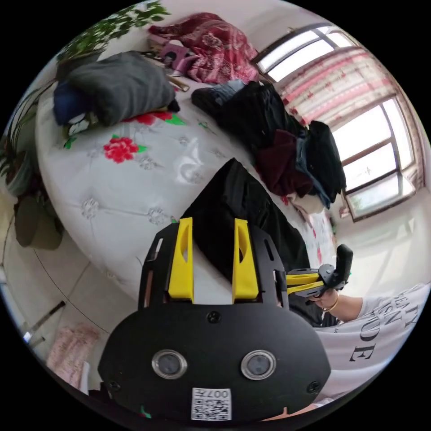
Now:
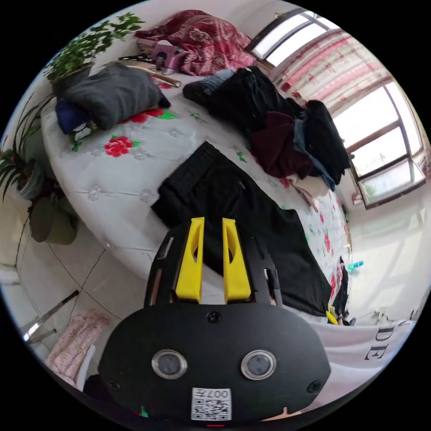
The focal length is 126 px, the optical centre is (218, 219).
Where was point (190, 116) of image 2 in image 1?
[198, 124]
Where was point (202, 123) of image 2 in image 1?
[210, 133]
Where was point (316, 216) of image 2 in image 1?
[310, 231]
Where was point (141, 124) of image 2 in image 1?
[148, 126]
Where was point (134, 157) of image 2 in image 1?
[139, 164]
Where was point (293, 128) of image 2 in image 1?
[296, 147]
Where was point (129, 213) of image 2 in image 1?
[135, 236]
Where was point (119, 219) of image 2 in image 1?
[121, 243]
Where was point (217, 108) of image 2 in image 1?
[227, 120]
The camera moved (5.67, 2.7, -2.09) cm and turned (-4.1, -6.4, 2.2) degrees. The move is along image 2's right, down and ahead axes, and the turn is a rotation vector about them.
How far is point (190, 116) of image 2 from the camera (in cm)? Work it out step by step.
In image 1: (198, 124)
Lens distortion: too large to triangulate
Depth ≈ 33.6 cm
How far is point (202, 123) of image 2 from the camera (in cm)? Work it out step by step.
In image 1: (210, 133)
Lens distortion: too large to triangulate
Depth ≈ 35.1 cm
